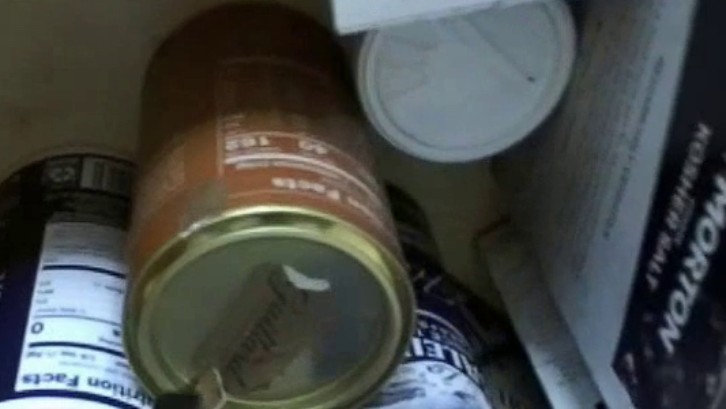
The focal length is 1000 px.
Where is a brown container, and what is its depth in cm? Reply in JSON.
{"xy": [267, 293], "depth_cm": 25.7}
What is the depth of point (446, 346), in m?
0.309
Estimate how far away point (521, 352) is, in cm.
39.6
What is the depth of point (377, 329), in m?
0.264
